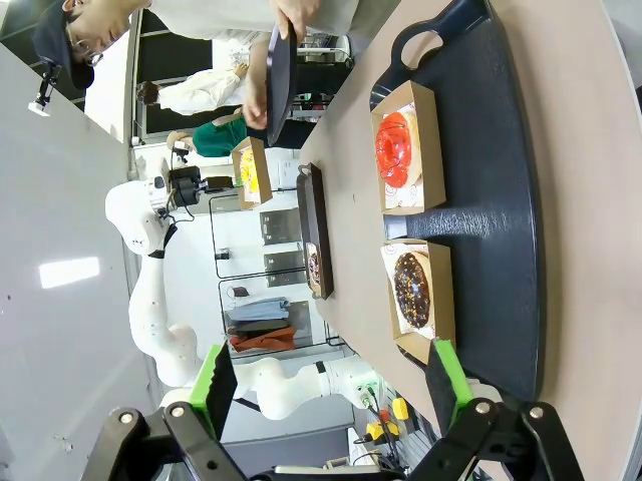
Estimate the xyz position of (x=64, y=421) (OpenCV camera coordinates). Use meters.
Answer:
(-1.913, 1.276, 1.997)

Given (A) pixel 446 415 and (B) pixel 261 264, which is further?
(B) pixel 261 264

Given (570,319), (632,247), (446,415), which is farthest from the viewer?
(570,319)

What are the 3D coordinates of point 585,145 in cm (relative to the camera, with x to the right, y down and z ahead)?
(18.2, -7.2, 19.8)

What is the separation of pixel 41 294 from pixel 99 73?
9.811 ft

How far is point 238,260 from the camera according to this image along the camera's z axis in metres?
4.544

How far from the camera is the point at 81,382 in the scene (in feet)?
7.964

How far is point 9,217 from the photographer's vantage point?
177.0 cm

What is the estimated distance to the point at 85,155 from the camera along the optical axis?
3.033 metres

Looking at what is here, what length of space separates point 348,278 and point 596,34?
72.8 cm

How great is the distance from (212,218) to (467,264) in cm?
444.8

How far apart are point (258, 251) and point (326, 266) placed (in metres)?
3.699

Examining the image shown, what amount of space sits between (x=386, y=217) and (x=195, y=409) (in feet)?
1.623

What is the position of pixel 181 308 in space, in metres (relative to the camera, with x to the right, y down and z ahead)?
(-1.811, 0.751, 4.389)

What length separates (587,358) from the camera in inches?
8.35

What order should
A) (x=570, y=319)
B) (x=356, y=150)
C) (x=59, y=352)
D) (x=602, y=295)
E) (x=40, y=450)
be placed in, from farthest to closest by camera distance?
(x=59, y=352) → (x=40, y=450) → (x=356, y=150) → (x=570, y=319) → (x=602, y=295)

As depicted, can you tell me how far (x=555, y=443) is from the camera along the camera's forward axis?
71 mm

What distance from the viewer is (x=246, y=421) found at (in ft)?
13.969

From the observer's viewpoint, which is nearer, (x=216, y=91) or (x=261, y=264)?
(x=216, y=91)

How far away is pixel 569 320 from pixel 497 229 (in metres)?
0.107

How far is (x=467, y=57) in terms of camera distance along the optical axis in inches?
11.82

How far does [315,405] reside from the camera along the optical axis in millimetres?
4420

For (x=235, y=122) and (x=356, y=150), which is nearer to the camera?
(x=356, y=150)
